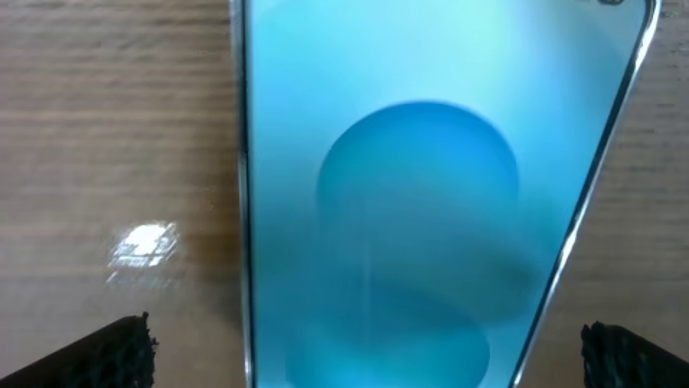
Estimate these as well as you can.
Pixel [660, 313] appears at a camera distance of 12.3 centimetres.
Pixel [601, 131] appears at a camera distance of 8.9 centimetres.
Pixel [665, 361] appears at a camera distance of 7.4 centimetres.
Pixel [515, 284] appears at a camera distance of 10.8 centimetres.
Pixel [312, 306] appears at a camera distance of 11.0 centimetres.
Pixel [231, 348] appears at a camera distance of 12.7 centimetres.
